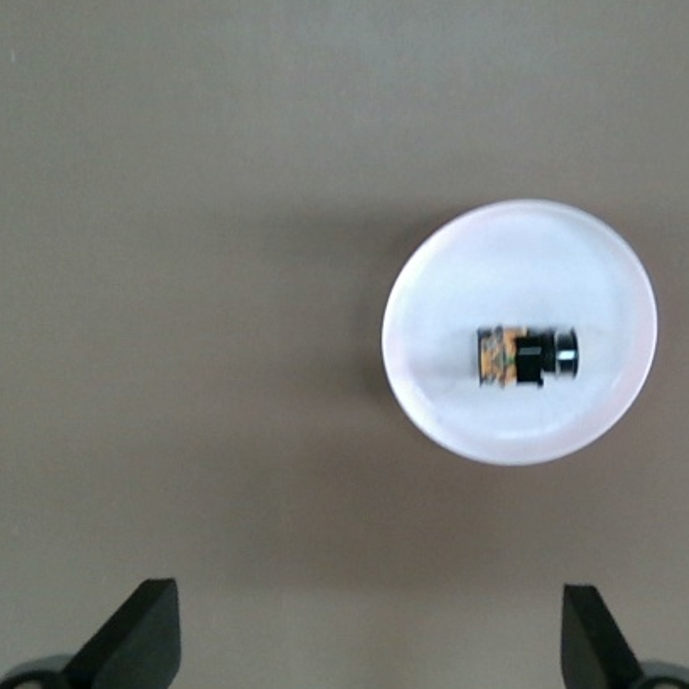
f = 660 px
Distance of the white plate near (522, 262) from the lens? Around 44.0 centimeters
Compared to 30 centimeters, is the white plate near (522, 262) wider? No
